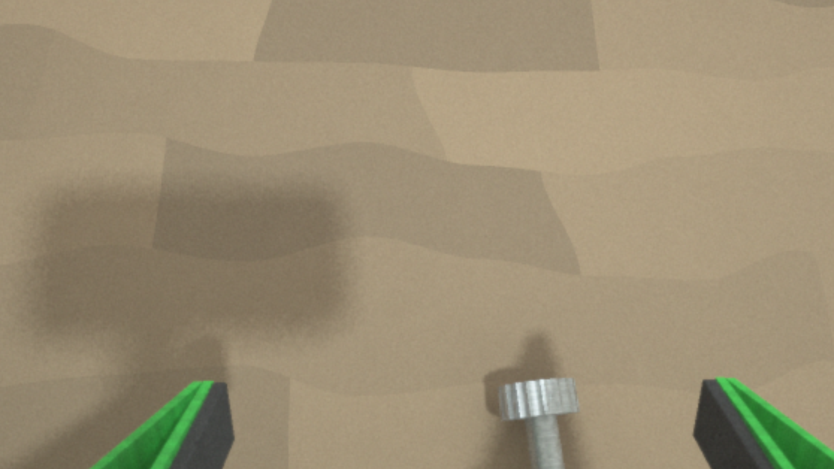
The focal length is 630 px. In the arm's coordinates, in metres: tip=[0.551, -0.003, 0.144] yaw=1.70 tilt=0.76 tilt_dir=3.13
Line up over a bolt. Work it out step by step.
Bolt: at (546, 453)
Going straight down, the gripper lands at: (425, 424)
Gap right in the picture ~ 0.026 m
Gap up in the picture ~ -0.007 m
Picture right, in the arm's axes = (cos(yaw), sin(yaw)) = (cos(1.70), sin(1.70)) = (-0.129, 0.992)
Picture up, in the arm's axes = (-sin(yaw), cos(yaw)) = (-0.992, -0.129)
Move = gap right * picture right + gap up * picture up = 0.026 * (-0.129, 0.992) + (-0.007) * (-0.992, -0.129) = (0.004, 0.027) m
New position = tip + move = (0.551, -0.003) + (0.004, 0.027) = (0.555, 0.024) m
Distance to move = sqrt(0.004**2 + 0.027**2) = 0.027 m
Already lined up (within 0.02 m)? 0.027 >= 0.02, so no
